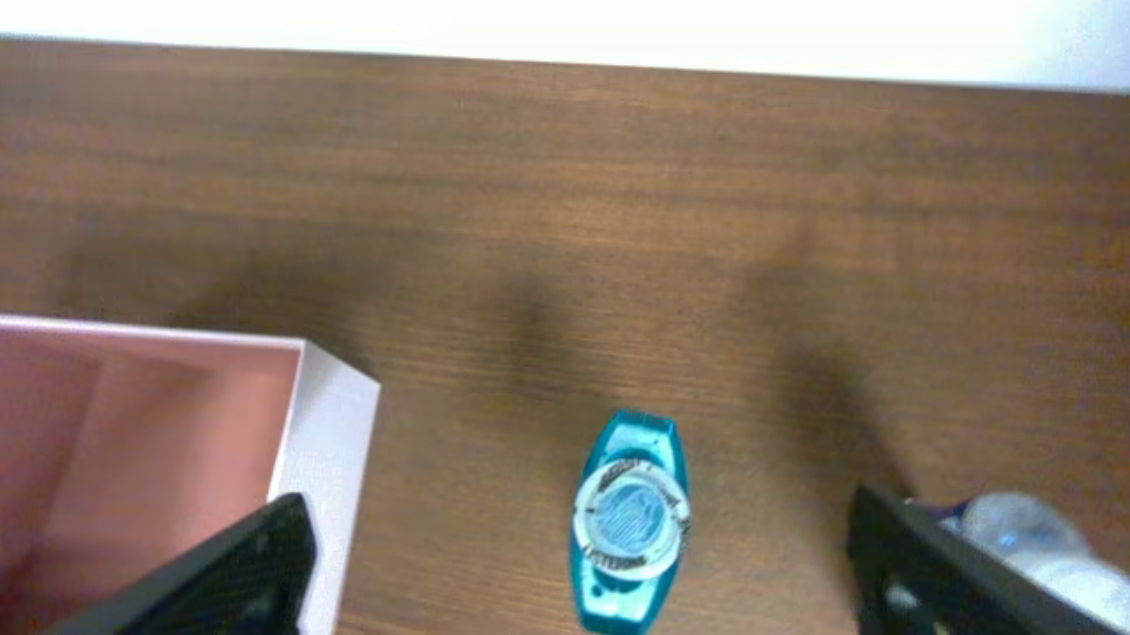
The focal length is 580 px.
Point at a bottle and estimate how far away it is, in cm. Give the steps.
Position in the image: (632, 501)
Opposite edges: (572, 520), (688, 526)
Size in pixels = sqrt((688 - 572)^2 + (526 - 520)^2) = 116 px
Real size ≈ 3.1 cm
Depth = focal length * real size / size in pixels = 580 * 3.1 / 116 = 15.5 cm
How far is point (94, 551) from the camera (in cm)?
33.1
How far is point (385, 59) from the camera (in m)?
0.441
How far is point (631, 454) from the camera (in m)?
0.201
